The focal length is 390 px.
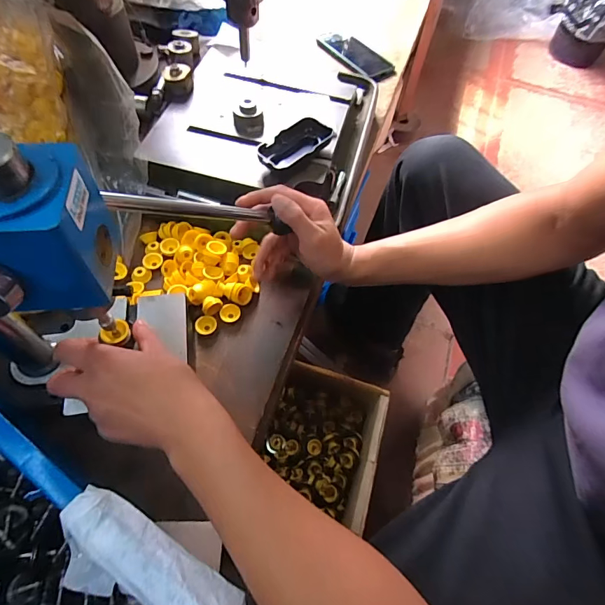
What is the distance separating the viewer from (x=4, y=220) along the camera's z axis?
0.192 metres

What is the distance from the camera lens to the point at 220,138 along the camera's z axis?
1.791 feet

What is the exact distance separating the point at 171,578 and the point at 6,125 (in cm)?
52.5

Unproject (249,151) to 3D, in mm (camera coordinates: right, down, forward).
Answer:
(-72, -206, 534)

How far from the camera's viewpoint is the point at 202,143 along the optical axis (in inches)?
21.15

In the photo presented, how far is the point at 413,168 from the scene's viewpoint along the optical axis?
49.8 centimetres

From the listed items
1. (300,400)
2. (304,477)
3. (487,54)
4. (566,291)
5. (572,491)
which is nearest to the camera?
(572,491)

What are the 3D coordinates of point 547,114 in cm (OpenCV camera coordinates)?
(89.2, -68.3, 142.3)

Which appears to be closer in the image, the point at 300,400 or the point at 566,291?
the point at 566,291

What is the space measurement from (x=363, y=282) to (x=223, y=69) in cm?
45.3

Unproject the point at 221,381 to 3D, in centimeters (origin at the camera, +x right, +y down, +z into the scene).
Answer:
(-9.0, 8.9, 43.7)

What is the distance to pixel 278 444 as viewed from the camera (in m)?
0.688

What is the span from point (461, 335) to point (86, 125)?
579mm

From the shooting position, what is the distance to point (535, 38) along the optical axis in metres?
1.639

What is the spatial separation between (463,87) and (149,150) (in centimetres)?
137.1

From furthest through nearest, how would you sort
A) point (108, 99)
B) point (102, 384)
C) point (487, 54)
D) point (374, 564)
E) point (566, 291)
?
point (487, 54)
point (108, 99)
point (566, 291)
point (102, 384)
point (374, 564)

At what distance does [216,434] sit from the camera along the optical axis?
11.04 inches

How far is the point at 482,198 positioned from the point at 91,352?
435 millimetres

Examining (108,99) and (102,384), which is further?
(108,99)

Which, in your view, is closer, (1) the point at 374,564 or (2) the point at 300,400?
(1) the point at 374,564

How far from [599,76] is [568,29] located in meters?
0.259

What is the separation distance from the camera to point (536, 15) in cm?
165.8

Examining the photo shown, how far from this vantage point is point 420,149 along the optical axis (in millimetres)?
508
